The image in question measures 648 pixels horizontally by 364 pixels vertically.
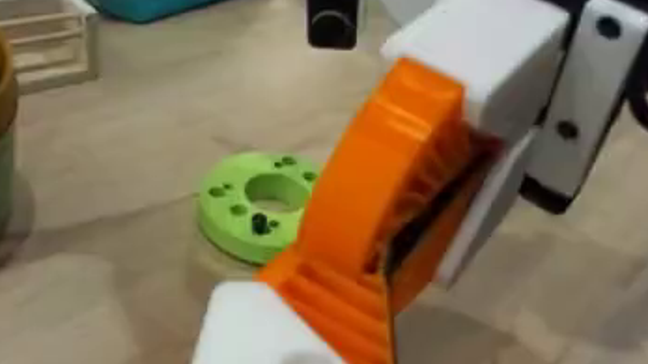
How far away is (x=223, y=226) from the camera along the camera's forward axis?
382 millimetres

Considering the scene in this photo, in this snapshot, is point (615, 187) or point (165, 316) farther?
point (615, 187)

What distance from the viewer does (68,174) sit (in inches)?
16.70

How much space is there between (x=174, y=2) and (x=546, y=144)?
0.46 metres

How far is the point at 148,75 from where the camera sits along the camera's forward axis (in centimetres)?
52.7

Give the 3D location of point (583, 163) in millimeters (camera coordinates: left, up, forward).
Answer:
(-86, 6, 218)

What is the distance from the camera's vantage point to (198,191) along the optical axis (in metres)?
0.40

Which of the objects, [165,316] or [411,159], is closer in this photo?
[411,159]

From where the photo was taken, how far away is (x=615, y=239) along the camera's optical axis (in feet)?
1.54

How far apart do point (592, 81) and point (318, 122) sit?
33.4 centimetres

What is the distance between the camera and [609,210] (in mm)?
499

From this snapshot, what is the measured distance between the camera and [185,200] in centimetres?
42.2

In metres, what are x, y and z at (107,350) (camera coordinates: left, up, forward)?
(0.100, -0.079, 0.328)

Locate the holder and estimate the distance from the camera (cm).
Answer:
[230,226], 38.2 cm

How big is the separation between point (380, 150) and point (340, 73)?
0.44 metres

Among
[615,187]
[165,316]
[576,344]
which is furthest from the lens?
[615,187]

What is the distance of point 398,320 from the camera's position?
14.72 inches

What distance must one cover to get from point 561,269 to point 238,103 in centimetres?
26.2
